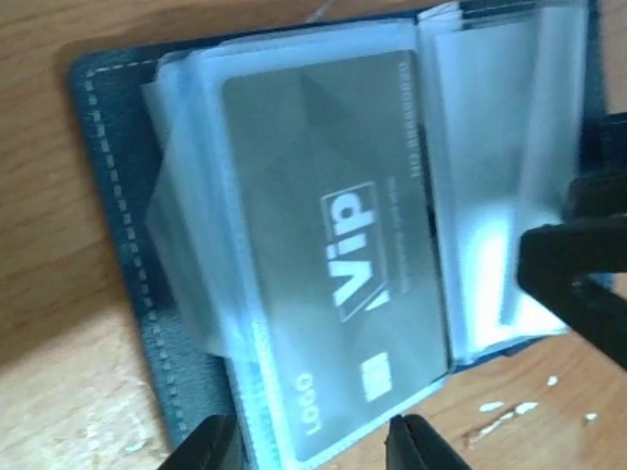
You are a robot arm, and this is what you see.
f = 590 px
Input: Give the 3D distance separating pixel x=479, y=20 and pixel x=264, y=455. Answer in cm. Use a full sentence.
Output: The distance of pixel x=479, y=20 from pixel x=264, y=455 is about 12.0 centimeters.
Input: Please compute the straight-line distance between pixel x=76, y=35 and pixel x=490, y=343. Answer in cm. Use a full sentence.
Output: Going straight from pixel x=76, y=35 to pixel x=490, y=343 covers 13.4 centimeters.
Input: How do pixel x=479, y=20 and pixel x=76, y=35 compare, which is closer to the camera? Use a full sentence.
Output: In the comparison between pixel x=479, y=20 and pixel x=76, y=35, the closer to the camera is pixel x=76, y=35.
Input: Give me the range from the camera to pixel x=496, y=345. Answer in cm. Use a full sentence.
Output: Pixel x=496, y=345 lies at roughly 17.3 centimeters from the camera.
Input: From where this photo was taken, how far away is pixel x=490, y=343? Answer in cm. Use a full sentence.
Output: The depth at pixel x=490, y=343 is 17.1 centimeters.
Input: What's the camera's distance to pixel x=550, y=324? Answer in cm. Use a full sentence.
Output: The camera sees pixel x=550, y=324 at a depth of 17.6 centimeters.
